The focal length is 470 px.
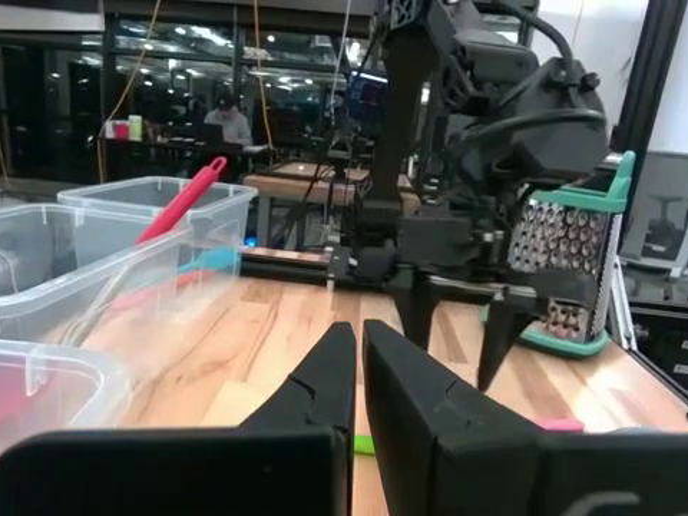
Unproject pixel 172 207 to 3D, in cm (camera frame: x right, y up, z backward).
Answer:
(-17.3, 5.1, -46.0)

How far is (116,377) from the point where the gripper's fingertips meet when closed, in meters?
0.128

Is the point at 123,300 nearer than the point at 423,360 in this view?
No

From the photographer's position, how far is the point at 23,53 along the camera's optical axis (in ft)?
14.907

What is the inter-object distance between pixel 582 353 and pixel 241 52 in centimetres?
473.1

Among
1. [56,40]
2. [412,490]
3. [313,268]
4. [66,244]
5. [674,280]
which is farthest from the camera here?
[56,40]

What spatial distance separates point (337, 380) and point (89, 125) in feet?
17.747

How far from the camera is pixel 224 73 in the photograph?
4563mm

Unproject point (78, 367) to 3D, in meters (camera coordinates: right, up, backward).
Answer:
(-0.114, -0.047, -0.192)

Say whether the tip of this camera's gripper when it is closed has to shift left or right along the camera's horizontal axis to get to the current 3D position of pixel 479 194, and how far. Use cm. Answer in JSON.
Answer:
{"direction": "right", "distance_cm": 9.6}

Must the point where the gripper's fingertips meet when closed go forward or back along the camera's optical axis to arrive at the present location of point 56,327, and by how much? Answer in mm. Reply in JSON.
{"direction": "forward", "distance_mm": 169}

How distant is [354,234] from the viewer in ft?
2.491

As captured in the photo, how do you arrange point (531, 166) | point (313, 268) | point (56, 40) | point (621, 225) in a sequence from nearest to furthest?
point (531, 166)
point (621, 225)
point (313, 268)
point (56, 40)

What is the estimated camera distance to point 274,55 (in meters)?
4.609

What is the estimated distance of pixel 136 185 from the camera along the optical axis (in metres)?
0.679

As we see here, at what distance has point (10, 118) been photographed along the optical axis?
180.87 inches

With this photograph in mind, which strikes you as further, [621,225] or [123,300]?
[621,225]

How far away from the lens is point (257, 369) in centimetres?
49.7

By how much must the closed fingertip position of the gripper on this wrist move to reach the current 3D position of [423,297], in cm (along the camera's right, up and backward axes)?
(5.9, -1.2, -26.9)

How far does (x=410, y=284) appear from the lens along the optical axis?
37.1cm

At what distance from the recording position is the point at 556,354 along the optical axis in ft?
2.021

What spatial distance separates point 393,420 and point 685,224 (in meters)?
3.449

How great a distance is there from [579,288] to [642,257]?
3037 mm

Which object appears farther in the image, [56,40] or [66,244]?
[56,40]

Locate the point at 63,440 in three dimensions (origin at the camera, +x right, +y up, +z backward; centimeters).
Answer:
(-2.2, -1.4, -3.5)

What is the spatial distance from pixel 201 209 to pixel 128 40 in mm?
5002

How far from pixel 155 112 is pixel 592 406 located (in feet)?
15.994
